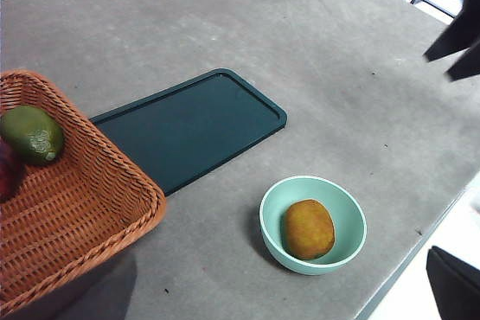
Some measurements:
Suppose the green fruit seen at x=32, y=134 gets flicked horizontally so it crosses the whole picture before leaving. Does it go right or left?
Right.
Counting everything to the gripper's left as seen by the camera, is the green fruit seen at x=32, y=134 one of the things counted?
Yes.
